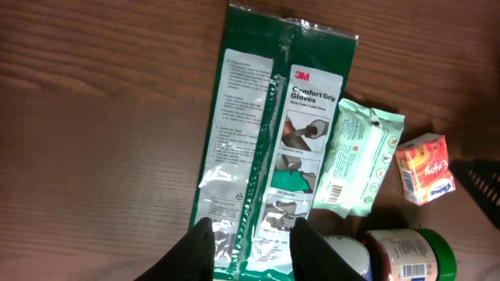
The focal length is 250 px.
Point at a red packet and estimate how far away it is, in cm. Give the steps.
Pixel: (420, 153)
Endpoints: (418, 137), (431, 199)
Apparent size = sqrt((431 - 418)**2 + (199 - 137)**2) = 63 px
Real size ~ 7.6 cm
Distance from the camera = focal length * real size / apparent size = 250 * 7.6 / 63 = 30.2 cm
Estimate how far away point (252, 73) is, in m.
0.263
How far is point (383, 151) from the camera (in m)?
0.286
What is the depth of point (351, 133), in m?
0.278
